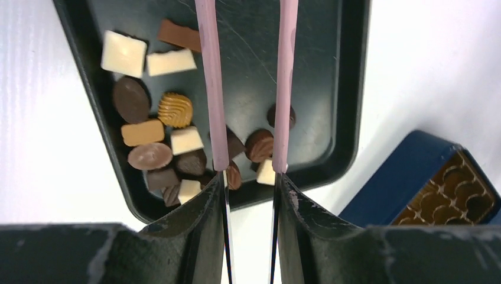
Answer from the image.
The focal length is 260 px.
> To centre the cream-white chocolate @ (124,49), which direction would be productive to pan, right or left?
left
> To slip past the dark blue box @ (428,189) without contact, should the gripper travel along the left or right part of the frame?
left
